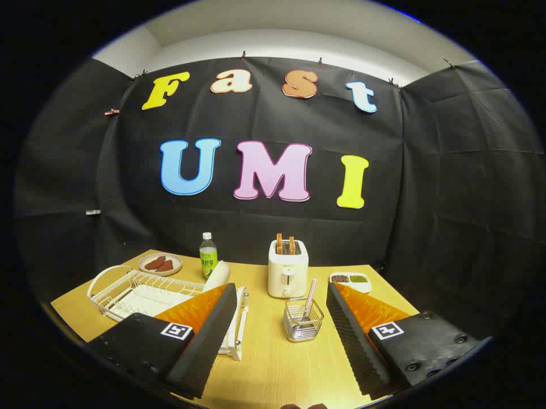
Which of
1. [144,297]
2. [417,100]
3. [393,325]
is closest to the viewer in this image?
[393,325]

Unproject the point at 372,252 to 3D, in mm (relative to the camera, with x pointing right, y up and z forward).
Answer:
(578, -318, 940)

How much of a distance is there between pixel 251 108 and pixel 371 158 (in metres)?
0.706

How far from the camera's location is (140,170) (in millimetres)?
793

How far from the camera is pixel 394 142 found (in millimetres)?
900

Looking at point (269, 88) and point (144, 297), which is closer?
point (144, 297)

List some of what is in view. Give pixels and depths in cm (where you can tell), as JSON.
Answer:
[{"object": "wire basket", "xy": [303, 321]}, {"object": "plate", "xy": [216, 276]}, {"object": "white dish rack", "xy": [133, 292]}, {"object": "wooden worktop", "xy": [269, 369]}, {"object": "toaster", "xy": [288, 267], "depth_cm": 49.5}, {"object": "spoon", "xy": [309, 298], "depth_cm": 37.4}]

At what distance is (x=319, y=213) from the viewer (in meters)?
0.884

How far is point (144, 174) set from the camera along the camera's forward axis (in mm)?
798

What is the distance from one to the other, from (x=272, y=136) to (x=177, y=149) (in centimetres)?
47.7

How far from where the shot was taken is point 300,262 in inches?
19.67

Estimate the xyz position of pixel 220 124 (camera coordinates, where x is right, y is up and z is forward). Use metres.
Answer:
(-0.261, 0.454, 0.815)

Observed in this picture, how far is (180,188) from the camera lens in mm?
820

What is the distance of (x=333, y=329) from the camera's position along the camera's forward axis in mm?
352

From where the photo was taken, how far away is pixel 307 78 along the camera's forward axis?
84.8 centimetres

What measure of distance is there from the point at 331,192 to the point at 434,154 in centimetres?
68.4

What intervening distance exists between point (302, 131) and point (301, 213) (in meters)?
0.467

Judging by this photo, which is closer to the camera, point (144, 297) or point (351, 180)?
point (144, 297)
